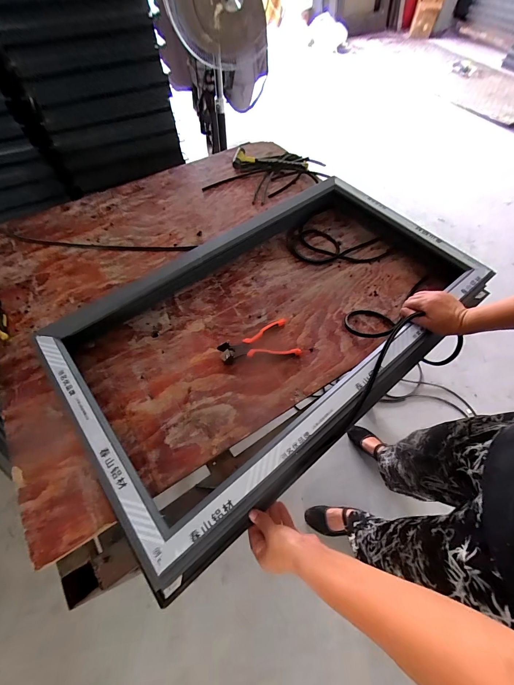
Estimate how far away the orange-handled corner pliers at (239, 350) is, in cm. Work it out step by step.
Opposite edges: (216, 349), (286, 319)
Physical size across the line of sight: about 16.5 cm
Apparent size = sqrt((286 - 216)^2 + (349 - 319)^2) = 76 px
Focal length: about 290 px
Depth = focal length * physical size / apparent size = 290 * 16.5 / 76 = 63.0 cm
